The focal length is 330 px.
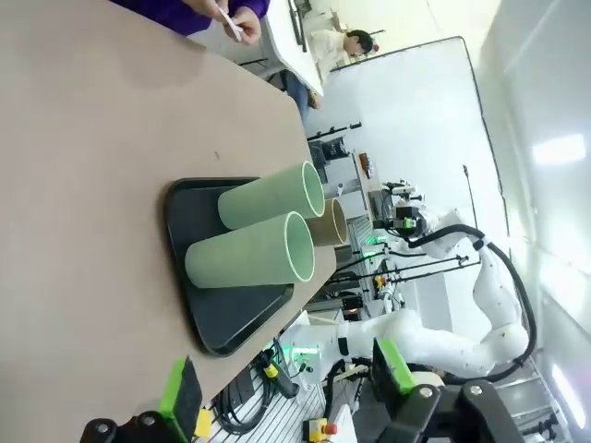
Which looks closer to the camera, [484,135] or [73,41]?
[73,41]

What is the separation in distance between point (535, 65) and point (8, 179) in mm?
3793

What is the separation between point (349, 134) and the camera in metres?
3.37

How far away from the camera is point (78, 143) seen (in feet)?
0.96

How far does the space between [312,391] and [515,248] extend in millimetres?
3547

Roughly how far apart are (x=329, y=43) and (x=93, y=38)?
2.43m

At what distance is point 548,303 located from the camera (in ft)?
9.86

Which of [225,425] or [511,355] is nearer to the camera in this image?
[225,425]

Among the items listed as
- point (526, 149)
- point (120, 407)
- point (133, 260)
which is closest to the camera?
point (120, 407)

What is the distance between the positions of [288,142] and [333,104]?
108.03 inches

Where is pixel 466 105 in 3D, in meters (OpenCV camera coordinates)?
(1.774, -1.228, 2.967)

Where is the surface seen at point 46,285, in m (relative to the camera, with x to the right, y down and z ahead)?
(-0.224, 0.055, 0.241)

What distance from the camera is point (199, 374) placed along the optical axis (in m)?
0.41

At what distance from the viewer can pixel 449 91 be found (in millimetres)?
2987

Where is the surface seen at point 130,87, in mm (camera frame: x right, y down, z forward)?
(-210, -178, 371)

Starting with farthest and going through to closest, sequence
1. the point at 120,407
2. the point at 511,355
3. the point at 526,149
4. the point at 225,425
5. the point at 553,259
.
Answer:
the point at 526,149, the point at 553,259, the point at 511,355, the point at 225,425, the point at 120,407

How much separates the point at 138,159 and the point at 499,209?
3594 millimetres

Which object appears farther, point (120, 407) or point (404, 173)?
point (404, 173)

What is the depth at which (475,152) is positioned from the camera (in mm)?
3040

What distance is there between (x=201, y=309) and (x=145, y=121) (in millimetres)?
264

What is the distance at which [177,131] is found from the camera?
45.3cm

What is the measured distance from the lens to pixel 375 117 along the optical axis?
3.26 meters

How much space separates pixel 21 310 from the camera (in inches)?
8.34
